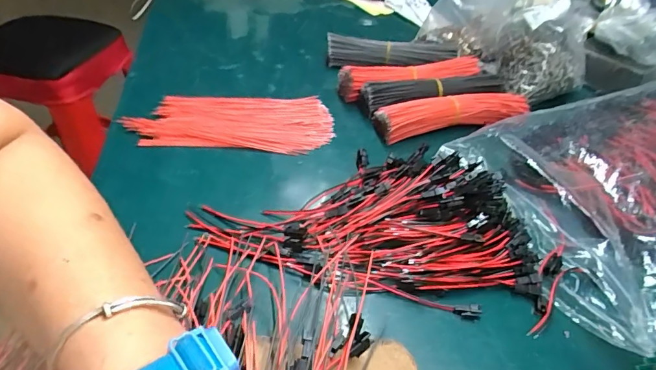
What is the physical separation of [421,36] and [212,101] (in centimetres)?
36.5

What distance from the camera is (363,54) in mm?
607

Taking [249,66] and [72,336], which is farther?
[249,66]

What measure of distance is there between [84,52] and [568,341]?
1.342 meters

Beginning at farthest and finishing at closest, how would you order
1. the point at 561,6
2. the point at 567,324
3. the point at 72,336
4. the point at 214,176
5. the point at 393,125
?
1. the point at 561,6
2. the point at 393,125
3. the point at 214,176
4. the point at 567,324
5. the point at 72,336

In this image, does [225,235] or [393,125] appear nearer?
[225,235]

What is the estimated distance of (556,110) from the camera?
46.5cm

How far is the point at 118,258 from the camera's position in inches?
9.25

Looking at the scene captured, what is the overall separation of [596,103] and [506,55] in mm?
147

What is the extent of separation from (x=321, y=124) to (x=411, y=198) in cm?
16.9

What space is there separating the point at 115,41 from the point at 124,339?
1.215 metres

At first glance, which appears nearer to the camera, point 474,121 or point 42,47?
point 474,121

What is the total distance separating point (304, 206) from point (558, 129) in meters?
0.278

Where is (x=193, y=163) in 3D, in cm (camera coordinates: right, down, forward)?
(-13.1, -2.1, 42.5)

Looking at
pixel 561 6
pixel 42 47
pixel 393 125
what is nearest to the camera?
pixel 393 125

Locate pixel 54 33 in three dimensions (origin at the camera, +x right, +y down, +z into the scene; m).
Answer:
(-0.773, -0.427, 1.234)

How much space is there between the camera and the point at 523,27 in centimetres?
57.1

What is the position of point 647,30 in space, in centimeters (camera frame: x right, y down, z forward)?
(40.7, -19.6, 55.7)

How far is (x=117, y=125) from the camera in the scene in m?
0.445

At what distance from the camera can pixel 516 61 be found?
57.3 centimetres

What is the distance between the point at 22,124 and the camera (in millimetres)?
281

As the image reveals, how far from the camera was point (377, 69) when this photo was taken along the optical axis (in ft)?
1.792

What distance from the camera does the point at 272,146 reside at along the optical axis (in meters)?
0.452
